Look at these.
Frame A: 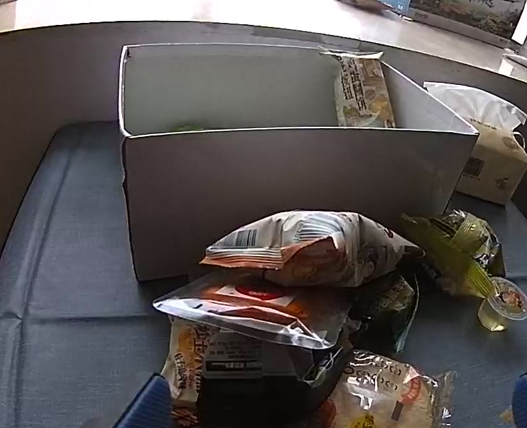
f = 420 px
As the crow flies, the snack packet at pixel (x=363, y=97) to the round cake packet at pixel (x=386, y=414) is 314 mm.
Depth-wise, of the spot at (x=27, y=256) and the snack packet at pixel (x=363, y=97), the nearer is the spot at (x=27, y=256).
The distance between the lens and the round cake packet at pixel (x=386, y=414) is 216 mm.
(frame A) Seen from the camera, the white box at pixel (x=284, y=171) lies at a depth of 285 mm.
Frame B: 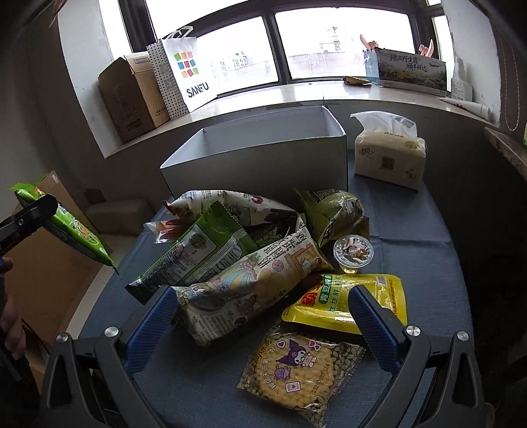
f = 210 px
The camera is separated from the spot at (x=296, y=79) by 843 mm.
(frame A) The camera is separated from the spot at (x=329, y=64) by 439 mm.
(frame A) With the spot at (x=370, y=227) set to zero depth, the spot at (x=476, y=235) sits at 62 mm.
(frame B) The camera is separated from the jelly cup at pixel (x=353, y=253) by 209 mm.
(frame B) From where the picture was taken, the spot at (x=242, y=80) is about 923 mm away.
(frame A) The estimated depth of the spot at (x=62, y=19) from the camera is 438 mm.
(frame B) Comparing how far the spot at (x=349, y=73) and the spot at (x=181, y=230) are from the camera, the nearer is the spot at (x=181, y=230).
